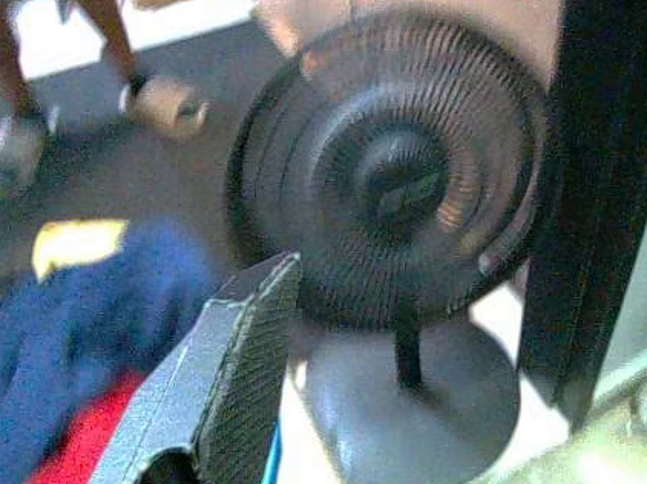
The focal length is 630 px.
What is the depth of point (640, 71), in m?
0.542
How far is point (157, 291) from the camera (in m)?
0.396
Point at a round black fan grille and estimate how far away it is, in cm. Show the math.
Location: (387, 158)
Edge pixels: (364, 327), (406, 13)
Size in the image = √((406 - 364)² + (327 - 13)²) = 317 px
Real size ≈ 28.2 cm
Distance from the camera = focal length × real size / size in the image = 630 × 28.2 / 317 = 56.0 cm
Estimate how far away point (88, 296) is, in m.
0.399
